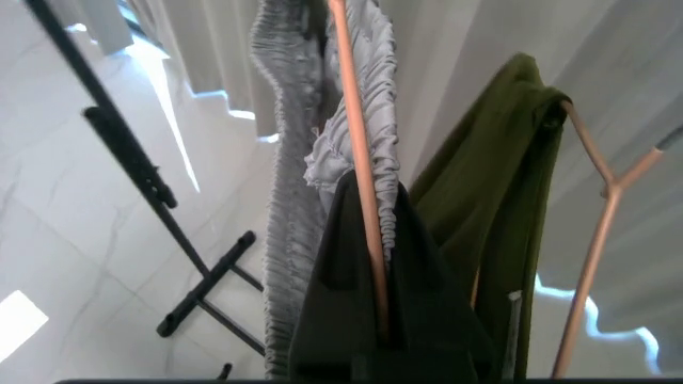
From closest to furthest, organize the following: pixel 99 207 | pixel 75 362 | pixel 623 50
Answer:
1. pixel 623 50
2. pixel 75 362
3. pixel 99 207

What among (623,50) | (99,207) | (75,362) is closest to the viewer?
(623,50)

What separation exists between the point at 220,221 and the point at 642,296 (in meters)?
1.394

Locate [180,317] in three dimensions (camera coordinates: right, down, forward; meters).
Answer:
(-0.491, 0.392, 1.059)

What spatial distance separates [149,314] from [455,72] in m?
1.129

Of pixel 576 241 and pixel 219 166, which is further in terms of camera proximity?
pixel 219 166

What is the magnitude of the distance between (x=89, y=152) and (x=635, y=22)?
5.570 ft

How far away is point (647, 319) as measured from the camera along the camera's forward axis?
1090 mm

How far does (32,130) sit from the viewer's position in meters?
1.388

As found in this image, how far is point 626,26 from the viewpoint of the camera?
1.950 feet

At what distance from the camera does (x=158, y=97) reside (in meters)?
1.552

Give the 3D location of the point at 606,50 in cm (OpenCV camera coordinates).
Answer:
(49.7, -26.1, 63.2)

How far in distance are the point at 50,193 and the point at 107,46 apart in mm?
796

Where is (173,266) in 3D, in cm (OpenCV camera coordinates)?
(-56.0, 25.4, 115.7)

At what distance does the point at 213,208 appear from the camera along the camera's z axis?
1.285 metres

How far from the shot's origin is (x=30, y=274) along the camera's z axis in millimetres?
1095

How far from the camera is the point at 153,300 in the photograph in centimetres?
109.1

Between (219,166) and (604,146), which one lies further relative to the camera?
(219,166)

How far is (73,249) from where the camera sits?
1153 mm

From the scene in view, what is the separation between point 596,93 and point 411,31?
1.373ft

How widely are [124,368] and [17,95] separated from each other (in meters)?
1.303

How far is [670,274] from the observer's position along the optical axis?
0.923 m

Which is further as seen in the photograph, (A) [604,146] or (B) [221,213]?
(B) [221,213]
